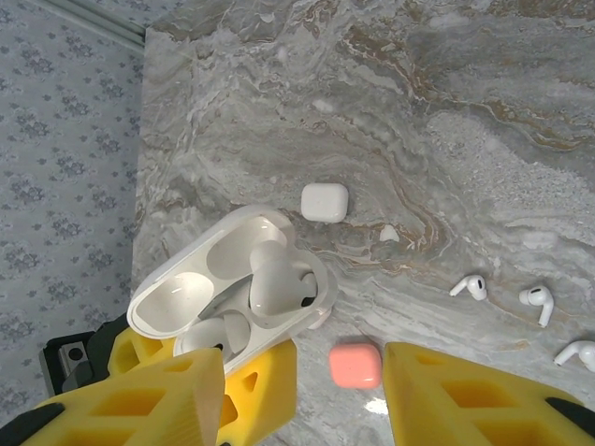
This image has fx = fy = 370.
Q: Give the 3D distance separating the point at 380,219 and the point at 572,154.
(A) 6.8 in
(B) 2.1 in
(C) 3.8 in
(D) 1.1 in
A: A
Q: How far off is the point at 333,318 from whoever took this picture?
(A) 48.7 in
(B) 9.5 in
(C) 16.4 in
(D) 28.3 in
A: C
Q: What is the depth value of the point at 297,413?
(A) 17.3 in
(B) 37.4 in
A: A
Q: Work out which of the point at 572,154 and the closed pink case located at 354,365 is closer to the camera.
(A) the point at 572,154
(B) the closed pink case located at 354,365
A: A
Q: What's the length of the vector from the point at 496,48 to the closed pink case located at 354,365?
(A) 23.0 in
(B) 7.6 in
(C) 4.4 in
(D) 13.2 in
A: D
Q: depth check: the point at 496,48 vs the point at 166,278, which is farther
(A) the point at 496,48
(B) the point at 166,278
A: A
